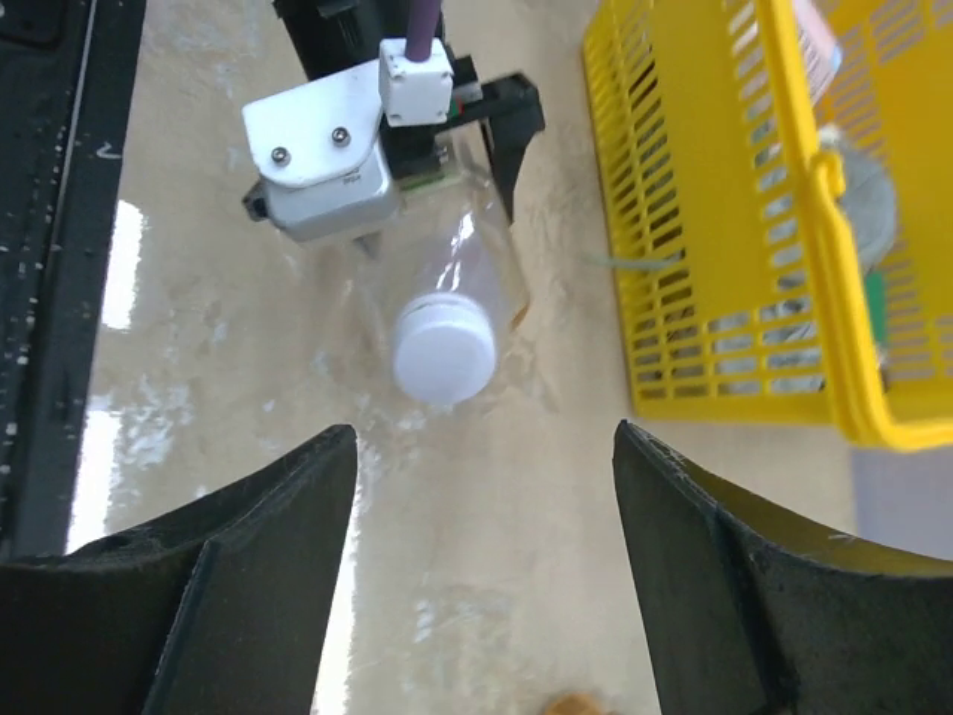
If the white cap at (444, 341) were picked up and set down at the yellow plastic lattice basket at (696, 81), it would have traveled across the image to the right.
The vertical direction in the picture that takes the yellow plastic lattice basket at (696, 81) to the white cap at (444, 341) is down.
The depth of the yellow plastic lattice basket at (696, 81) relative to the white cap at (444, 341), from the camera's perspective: farther.
